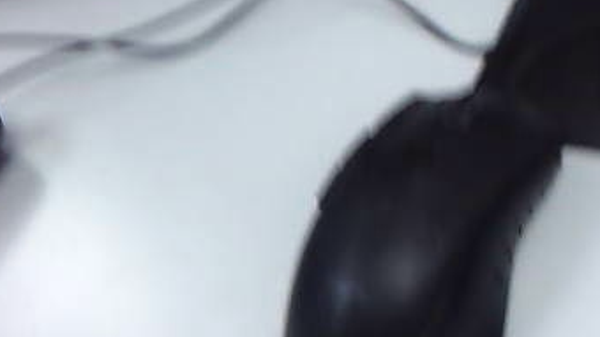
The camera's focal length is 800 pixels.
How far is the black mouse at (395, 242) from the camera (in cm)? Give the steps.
Physical size ≈ 5.9 cm
Edges: (316, 217), (509, 278)
Size in pixels = √((509 − 316)² + (278 − 217)²) = 202 px
Distance from the camera = focal length × physical size ÷ size in pixels = 800 × 5.9 ÷ 202 = 23.4 cm
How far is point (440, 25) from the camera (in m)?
0.35
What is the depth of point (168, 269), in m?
0.27
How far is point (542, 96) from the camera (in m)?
0.30
